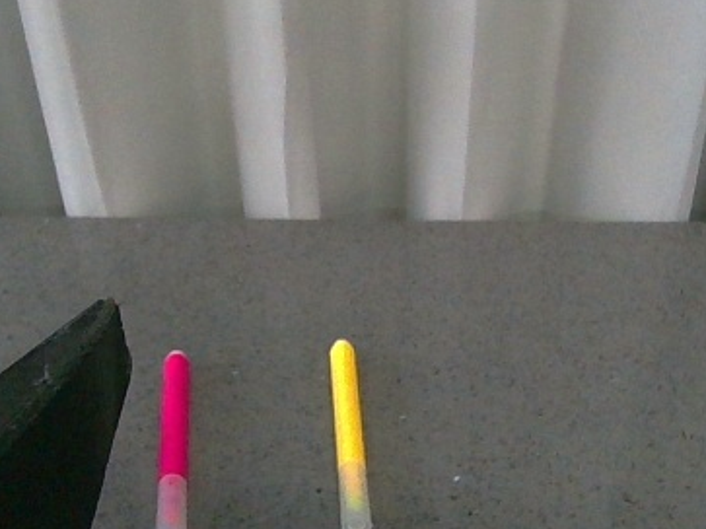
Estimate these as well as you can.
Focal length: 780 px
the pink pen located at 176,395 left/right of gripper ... Left
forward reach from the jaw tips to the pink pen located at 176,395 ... 25.0 cm
